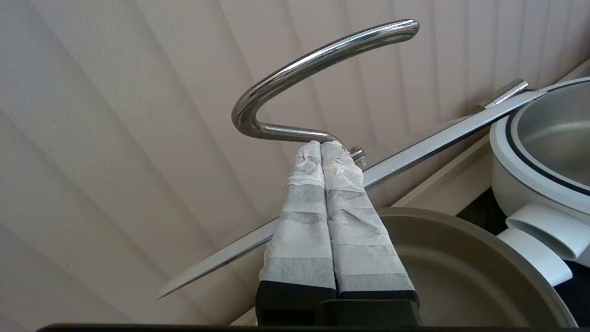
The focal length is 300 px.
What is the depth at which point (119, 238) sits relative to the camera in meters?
0.349

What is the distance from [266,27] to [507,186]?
38.5cm

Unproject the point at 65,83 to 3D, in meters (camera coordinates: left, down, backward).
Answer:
(0.204, -0.077, -0.263)

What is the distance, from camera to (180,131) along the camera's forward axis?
328mm

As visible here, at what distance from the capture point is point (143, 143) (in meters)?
0.316

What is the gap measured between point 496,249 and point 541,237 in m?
0.066

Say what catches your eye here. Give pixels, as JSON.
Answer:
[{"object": "arched handle", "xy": [318, 53]}]

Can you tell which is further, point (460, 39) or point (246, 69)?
point (460, 39)

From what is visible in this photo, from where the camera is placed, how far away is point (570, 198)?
0.330 meters

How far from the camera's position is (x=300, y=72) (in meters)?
0.141

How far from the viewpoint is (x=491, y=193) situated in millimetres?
504

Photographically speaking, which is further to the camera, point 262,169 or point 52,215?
point 262,169

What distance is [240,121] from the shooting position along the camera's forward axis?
0.488 ft

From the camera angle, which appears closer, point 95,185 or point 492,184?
point 95,185

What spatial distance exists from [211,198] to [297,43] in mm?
216

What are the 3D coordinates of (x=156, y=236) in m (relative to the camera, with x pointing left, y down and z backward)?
(0.173, 0.083, -0.370)

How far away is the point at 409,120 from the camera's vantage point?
1.578 ft

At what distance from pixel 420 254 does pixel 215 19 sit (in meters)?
0.388
